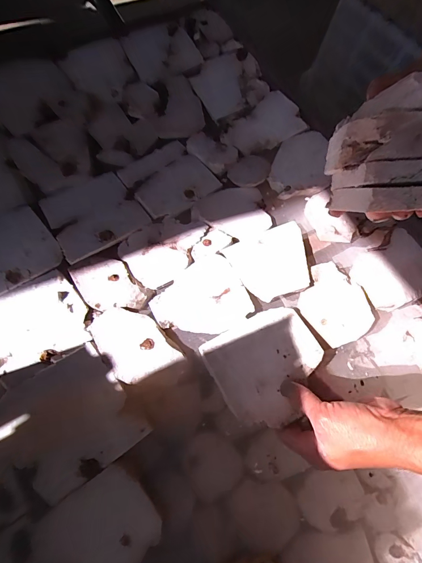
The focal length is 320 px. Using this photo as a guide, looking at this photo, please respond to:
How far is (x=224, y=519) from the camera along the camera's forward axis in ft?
1.158

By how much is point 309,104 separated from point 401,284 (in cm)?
100.7

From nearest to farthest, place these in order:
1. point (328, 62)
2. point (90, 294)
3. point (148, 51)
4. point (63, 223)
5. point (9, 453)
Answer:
1. point (9, 453)
2. point (90, 294)
3. point (63, 223)
4. point (148, 51)
5. point (328, 62)

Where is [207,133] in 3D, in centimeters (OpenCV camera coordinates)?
(-0.5, -22.3, 48.8)

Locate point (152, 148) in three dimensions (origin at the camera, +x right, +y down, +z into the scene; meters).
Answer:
(-0.086, -0.196, 0.478)

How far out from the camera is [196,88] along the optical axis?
513 millimetres

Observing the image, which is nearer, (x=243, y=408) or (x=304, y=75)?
(x=243, y=408)

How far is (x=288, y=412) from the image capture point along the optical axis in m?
0.321

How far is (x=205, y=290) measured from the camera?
1.233 ft

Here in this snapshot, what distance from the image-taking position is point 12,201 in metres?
0.427

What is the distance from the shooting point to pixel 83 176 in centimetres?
44.7

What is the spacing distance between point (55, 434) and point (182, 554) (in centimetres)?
17.8

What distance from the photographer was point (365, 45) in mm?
898

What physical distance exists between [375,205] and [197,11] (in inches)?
21.64

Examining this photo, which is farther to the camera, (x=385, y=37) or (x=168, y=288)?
(x=385, y=37)

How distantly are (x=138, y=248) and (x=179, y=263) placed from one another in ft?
0.192

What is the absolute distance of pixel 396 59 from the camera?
0.826 metres

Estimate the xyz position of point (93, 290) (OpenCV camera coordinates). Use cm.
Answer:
(-13.7, 1.1, 37.8)

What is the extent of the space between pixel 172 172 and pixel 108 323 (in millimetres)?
234

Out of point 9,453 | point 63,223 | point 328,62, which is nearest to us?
point 9,453

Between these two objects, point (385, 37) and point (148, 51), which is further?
point (385, 37)

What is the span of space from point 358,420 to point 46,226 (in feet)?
1.330

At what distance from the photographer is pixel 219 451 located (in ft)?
1.238
